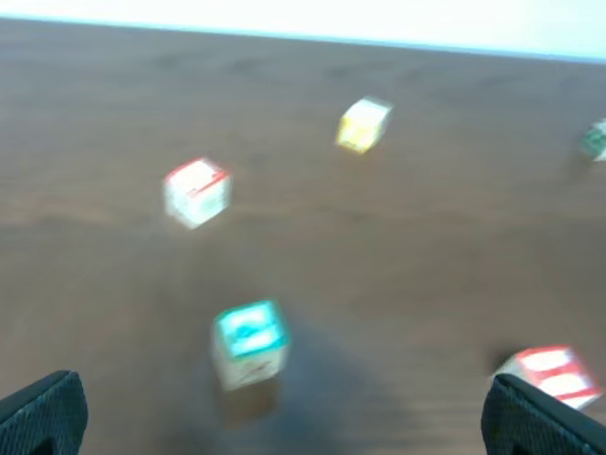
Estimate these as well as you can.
Going from the bottom of the image toward the top, which do you get to later: the yellow cube located at <362, 124> or the red cube located at <547, 373>? Format: JSON
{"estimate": "the yellow cube"}
To push the green cube located at <250, 341> away from the yellow cube located at <362, 124>, which side of the green cube located at <250, 341> does my hand go on, left or right, from the camera's view? Format: JSON
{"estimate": "right"}
If a tool sweeps the yellow cube located at <362, 124> rightward in the camera image, does the yellow cube located at <362, 124> get closer to the red cube located at <547, 373>? Format: JSON
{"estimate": "yes"}
Would a small leftward step of the gripper, as seen by the wrist camera, shrink its side-to-side gap to the red cube located at <547, 373>? Format: JSON
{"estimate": "no"}
